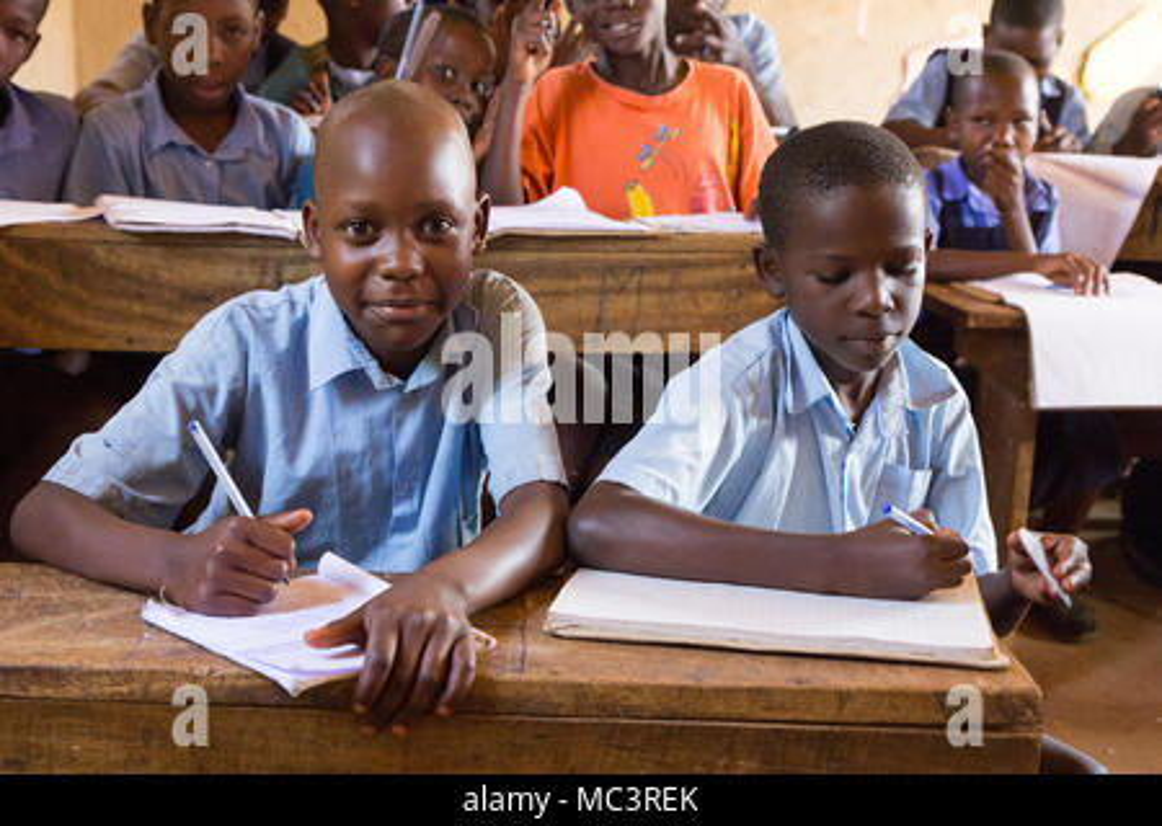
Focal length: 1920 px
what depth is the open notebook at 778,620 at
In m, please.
1.22 m
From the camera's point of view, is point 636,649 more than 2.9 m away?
No
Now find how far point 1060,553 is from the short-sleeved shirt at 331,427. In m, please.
0.56 m
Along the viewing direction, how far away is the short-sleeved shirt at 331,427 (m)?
1.50 m
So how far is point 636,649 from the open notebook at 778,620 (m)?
0.09 m
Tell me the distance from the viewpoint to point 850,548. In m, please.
1.28 m
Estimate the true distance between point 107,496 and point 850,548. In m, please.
0.54 m
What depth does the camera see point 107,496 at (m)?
1.40 m
